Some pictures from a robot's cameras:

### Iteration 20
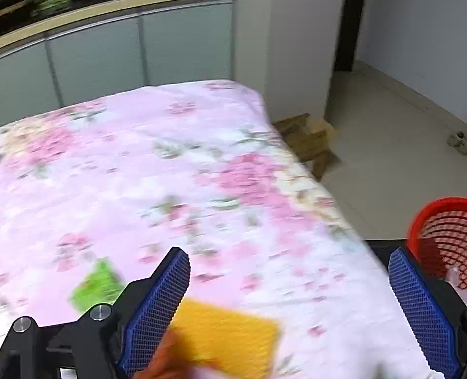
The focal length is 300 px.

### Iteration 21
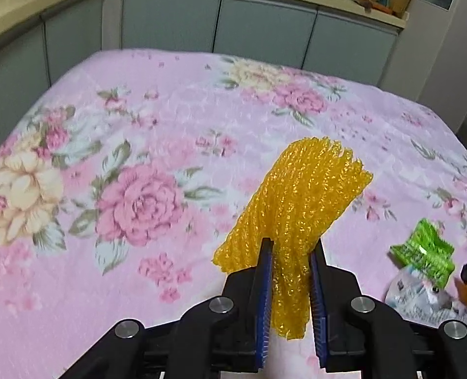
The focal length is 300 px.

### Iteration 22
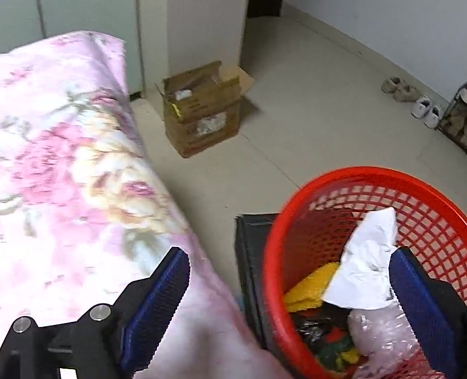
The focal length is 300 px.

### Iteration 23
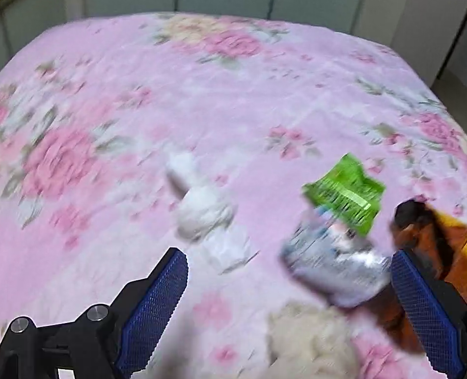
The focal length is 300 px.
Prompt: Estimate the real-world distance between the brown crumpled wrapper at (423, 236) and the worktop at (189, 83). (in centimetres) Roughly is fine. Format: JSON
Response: {"estimate_cm": 27}

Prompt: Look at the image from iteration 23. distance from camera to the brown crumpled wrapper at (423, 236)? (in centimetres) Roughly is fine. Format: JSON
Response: {"estimate_cm": 16}

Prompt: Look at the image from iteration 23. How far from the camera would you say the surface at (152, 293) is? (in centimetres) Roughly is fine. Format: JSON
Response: {"estimate_cm": 9}

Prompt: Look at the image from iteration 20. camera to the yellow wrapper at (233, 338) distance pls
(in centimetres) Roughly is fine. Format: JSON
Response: {"estimate_cm": 19}

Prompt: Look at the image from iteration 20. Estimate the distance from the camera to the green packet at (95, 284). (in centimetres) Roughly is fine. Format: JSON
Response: {"estimate_cm": 22}

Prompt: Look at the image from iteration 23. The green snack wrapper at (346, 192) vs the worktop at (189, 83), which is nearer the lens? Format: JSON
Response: {"estimate": "green snack wrapper"}

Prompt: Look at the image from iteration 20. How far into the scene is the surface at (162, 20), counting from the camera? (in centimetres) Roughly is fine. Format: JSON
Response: {"estimate_cm": 98}

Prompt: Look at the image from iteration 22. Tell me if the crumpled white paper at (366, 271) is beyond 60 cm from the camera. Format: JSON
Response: {"estimate": false}

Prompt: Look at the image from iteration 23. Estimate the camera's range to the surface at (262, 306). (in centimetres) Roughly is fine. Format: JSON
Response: {"estimate_cm": 18}

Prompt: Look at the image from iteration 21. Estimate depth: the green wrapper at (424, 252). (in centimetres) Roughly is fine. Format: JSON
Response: {"estimate_cm": 21}

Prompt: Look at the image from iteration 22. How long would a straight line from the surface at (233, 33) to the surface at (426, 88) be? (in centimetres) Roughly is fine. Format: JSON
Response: {"estimate_cm": 128}

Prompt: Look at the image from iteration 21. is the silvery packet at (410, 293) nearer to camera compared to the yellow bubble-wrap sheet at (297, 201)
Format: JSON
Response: {"estimate": false}

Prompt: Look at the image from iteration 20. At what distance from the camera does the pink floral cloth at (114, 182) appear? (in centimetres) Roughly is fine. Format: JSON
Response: {"estimate_cm": 33}

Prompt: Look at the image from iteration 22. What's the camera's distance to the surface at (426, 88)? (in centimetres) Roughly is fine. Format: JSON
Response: {"estimate_cm": 151}

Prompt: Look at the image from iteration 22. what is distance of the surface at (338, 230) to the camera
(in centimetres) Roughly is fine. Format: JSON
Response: {"estimate_cm": 30}

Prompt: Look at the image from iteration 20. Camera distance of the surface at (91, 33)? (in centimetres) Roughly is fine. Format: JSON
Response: {"estimate_cm": 90}

